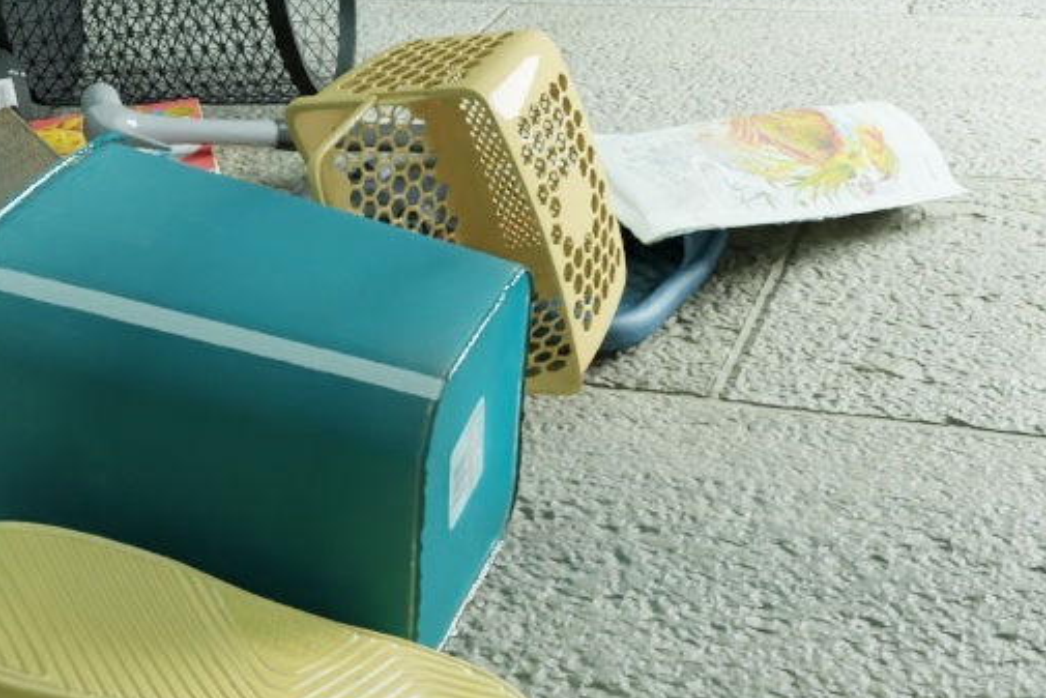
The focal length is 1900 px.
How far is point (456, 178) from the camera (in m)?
0.919
